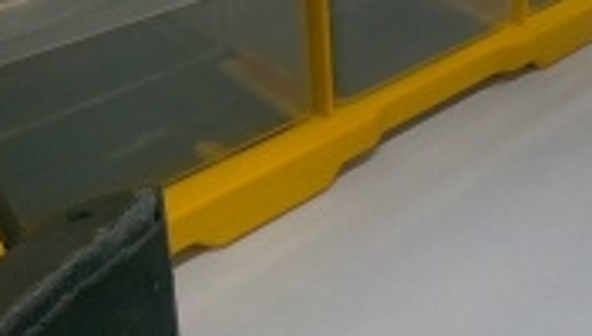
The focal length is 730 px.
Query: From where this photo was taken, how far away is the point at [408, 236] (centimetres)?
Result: Somewhere near 26.5 cm.
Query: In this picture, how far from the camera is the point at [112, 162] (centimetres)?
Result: It's about 24.3 cm away.
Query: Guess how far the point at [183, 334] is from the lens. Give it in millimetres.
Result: About 240 mm.
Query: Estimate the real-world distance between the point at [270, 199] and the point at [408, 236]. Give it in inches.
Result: Approximately 2.0 in.
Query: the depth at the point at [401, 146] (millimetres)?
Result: Estimated at 308 mm.
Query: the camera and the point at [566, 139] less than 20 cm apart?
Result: No.
